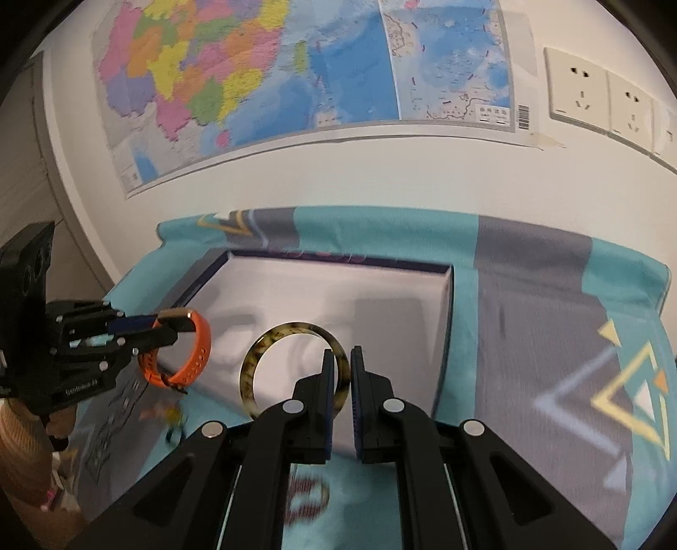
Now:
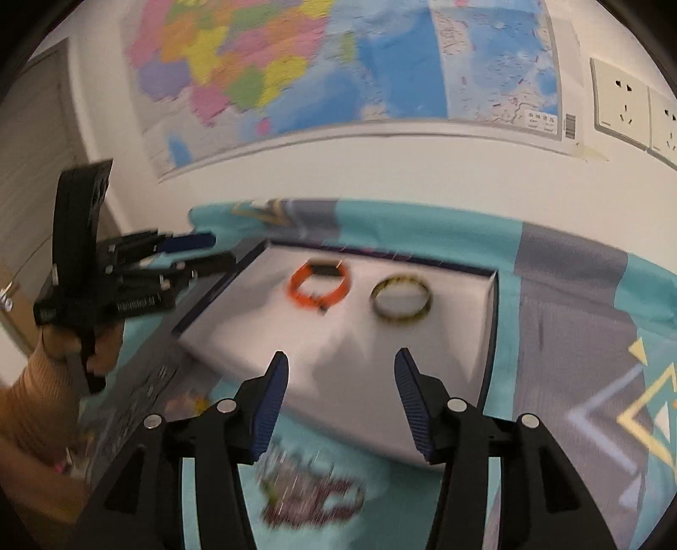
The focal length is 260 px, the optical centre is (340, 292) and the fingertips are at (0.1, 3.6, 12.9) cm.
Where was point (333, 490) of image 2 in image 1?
[299, 489]
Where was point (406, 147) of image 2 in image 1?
[359, 151]
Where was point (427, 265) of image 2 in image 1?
[384, 266]
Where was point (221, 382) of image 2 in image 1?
[189, 391]
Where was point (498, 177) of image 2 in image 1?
[451, 173]
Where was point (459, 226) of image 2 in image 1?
[415, 225]
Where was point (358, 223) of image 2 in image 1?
[316, 229]
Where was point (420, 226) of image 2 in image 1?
[376, 228]
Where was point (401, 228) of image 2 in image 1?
[359, 231]
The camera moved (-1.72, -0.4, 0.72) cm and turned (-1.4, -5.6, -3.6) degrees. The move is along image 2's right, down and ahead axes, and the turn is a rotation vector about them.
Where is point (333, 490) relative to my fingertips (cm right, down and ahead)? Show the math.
Match in image 1: (299, 489)
Lens distortion: too large to triangulate
Depth by eye: about 13.8 cm
Right of the camera: about -0.5 cm
Down from the camera: about 13.3 cm
Offset = (right, down, depth) - fingertips = (-0.5, 13.3, 13.8) - (0.1, 3.6, 12.9) = (-0.6, 9.7, 0.9) cm
Would the fingertips close on that exact spot? no
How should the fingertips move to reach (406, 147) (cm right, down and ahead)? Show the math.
Match in image 1: (359, 151)
Lens distortion: too large to triangulate
Depth by eye: about 27.2 cm
Right of the camera: about 8.0 cm
Down from the camera: about -17.5 cm
Offset = (right, down, depth) - fingertips = (8.0, -17.5, 27.2) - (0.1, 3.6, 12.9) = (7.9, -21.1, 14.3) cm
Would the fingertips close on that exact spot? no
